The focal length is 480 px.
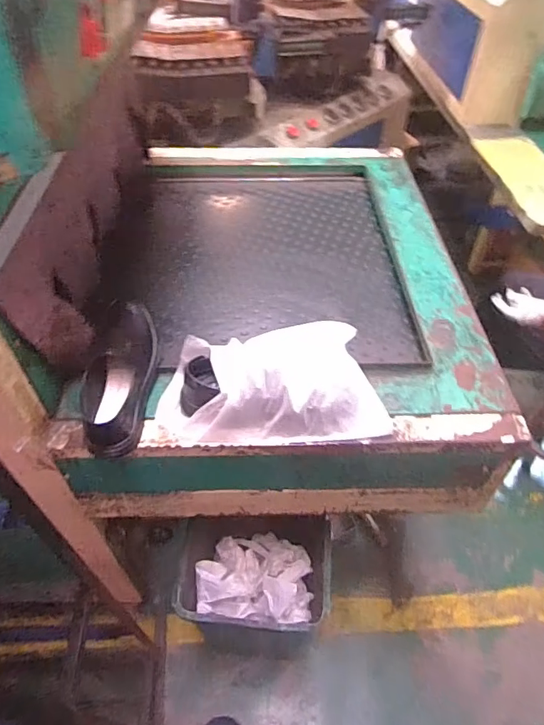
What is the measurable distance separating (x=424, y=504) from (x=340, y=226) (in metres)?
0.663

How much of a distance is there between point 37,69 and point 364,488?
0.770m

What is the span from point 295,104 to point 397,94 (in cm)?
64.5

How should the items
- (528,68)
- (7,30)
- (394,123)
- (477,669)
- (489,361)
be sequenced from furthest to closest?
1. (394,123)
2. (528,68)
3. (477,669)
4. (489,361)
5. (7,30)

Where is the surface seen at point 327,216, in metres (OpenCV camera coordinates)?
(0.138, -0.369, 1.200)

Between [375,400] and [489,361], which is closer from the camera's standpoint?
[375,400]

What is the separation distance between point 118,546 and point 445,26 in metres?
2.341

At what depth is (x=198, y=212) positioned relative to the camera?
1.228 meters

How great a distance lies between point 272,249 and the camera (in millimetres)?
1096

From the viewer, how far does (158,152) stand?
1.343 meters

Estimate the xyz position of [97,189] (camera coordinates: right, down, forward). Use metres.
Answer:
(-0.364, -0.360, 0.988)

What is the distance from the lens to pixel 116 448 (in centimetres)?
72.7

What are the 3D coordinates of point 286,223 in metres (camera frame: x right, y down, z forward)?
(0.035, -0.343, 1.169)

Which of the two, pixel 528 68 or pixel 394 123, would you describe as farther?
pixel 394 123

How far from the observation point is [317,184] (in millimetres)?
1291

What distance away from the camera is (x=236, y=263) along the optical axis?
3.524 ft

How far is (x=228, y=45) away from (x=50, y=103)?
1449 mm

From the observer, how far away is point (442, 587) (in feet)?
4.978

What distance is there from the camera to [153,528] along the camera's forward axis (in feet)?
4.569

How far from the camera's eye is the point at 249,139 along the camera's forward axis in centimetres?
182.0

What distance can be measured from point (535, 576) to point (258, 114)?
5.989ft

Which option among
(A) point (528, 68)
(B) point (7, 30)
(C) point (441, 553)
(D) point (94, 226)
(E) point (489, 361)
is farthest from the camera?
(A) point (528, 68)
